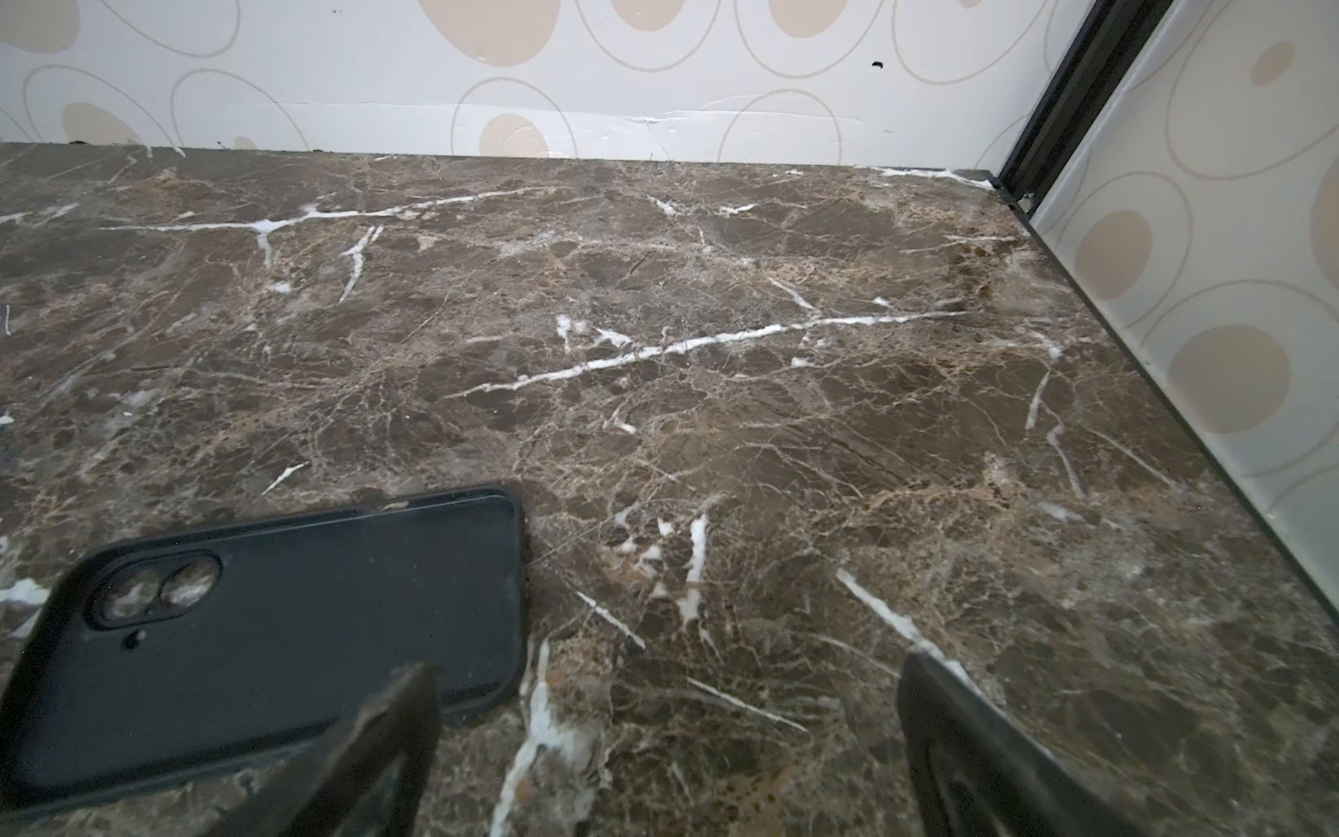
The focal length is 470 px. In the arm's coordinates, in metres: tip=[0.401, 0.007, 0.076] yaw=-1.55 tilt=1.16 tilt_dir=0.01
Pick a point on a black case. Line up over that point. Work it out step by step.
Black case: pixel (356, 591)
Where the gripper would land: (660, 733)
Error right in the picture ≈ -0.107 m
Error up in the picture ≈ 0.040 m
Picture right, in the arm's axes = (cos(yaw), sin(yaw)) = (cos(-1.55), sin(-1.55)) = (0.021, -1.000)
Picture up, in the arm's axes = (-sin(yaw), cos(yaw)) = (1.000, 0.021)
Move = error right × picture right + error up × picture up = -0.107 × (0.021, -1.000) + 0.040 × (1.000, 0.021) = (0.038, 0.108) m
New position = tip + move = (0.401, 0.007) + (0.038, 0.108) = (0.439, 0.115) m
Length of the move = √(0.038² + 0.108²) = 0.114 m
Lined up before moving (within 0.02 m)? 0.114 ≥ 0.02, so no
